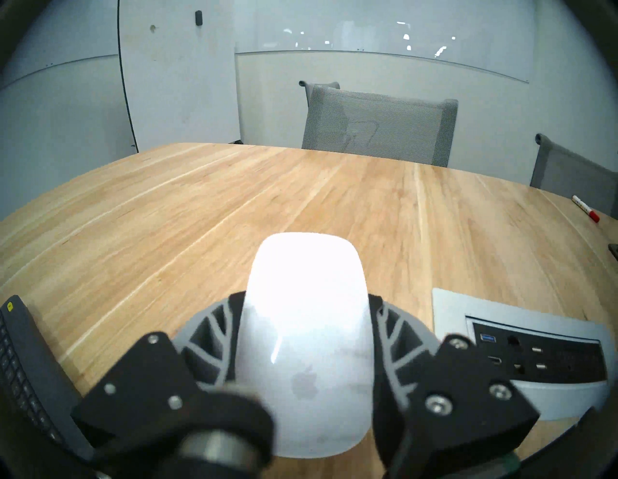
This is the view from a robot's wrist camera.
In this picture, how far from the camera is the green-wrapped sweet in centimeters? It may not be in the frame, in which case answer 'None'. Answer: None
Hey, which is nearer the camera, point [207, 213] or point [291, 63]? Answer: Point [207, 213]
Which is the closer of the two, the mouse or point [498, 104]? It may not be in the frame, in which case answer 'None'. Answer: The mouse
